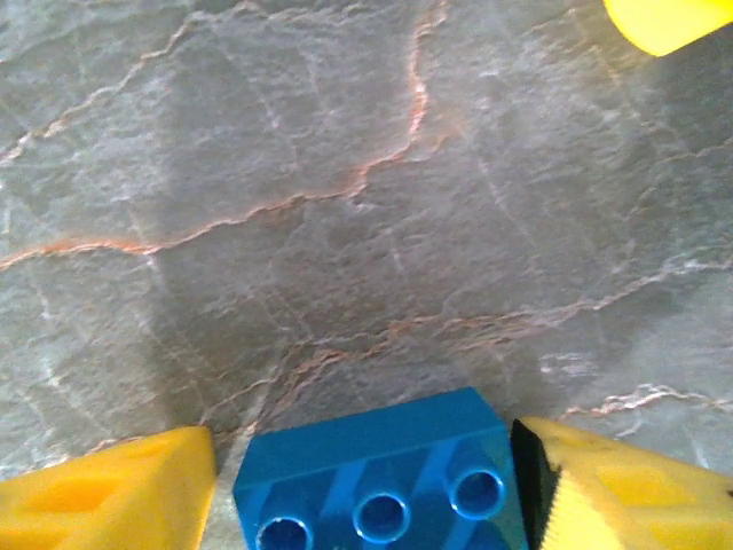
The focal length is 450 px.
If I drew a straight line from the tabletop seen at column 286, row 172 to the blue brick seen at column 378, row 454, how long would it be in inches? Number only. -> 2.1
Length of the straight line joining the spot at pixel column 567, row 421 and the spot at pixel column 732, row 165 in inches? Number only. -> 2.5
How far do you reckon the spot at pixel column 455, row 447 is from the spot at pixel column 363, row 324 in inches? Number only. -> 1.1
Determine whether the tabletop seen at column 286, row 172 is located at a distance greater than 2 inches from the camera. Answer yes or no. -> yes
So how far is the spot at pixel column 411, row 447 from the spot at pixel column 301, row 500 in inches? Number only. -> 0.8
